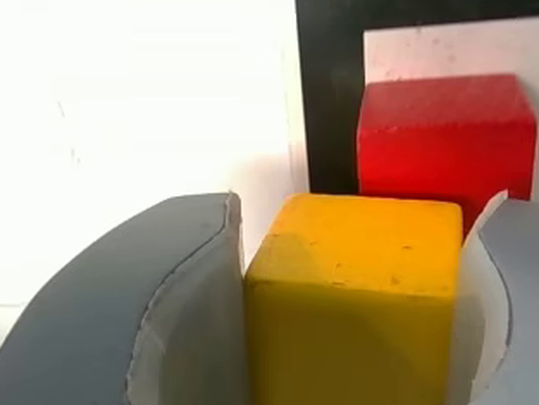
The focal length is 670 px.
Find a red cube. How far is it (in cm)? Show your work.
Pixel: (445, 140)
Edge pixels: (356, 159), (534, 149)
Size in the image = sqrt((534 - 356)**2 + (159 - 149)**2) = 178 px
Actual size ~ 3.9 cm
Distance from the camera = focal length * actual size / size in the image = 670 * 3.9 / 178 = 14.7 cm
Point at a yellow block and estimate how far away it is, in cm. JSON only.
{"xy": [319, 361], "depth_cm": 12.7}
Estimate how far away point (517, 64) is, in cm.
18.0
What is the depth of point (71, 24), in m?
0.200
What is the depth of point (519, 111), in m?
0.152
